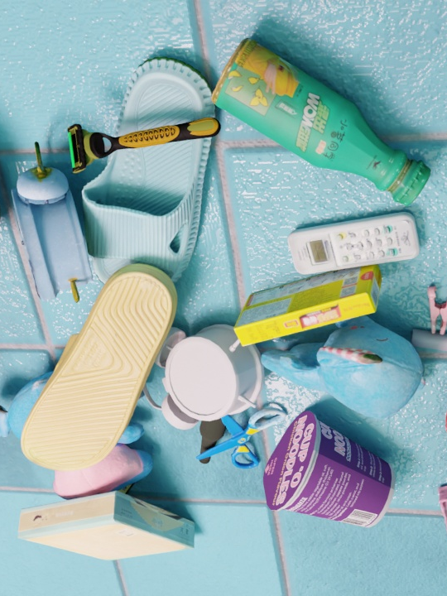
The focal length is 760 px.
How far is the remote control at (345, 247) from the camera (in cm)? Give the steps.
Edge pixels: (291, 254), (417, 233)
Actual size across the view: about 13.3 cm
Size in the image = sqrt((417 - 291)^2 + (254 - 233)^2) = 128 px
Distance = focal length * actual size / size in the image = 760 * 13.3 / 128 = 79.0 cm
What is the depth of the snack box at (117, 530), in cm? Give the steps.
Edge pixels: (21, 539), (179, 516)
Actual size across the view: about 21.0 cm
Size in the image = sqrt((179 - 21)^2 + (539 - 516)^2) = 160 px
Distance = focal length * actual size / size in the image = 760 * 21.0 / 160 = 99.8 cm
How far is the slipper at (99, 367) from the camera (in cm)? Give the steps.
Edge pixels: (157, 268), (48, 469)
Actual size across the view: about 25.3 cm
Size in the image = sqrt((157 - 48)^2 + (469 - 268)^2) = 229 px
Distance = focal length * actual size / size in the image = 760 * 25.3 / 229 = 84.0 cm
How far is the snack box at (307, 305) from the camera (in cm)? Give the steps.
Edge pixels: (235, 323), (381, 285)
Actual size across the view: about 15.9 cm
Size in the image = sqrt((381 - 235)^2 + (323 - 285)^2) = 151 px
Distance = focal length * actual size / size in the image = 760 * 15.9 / 151 = 80.0 cm
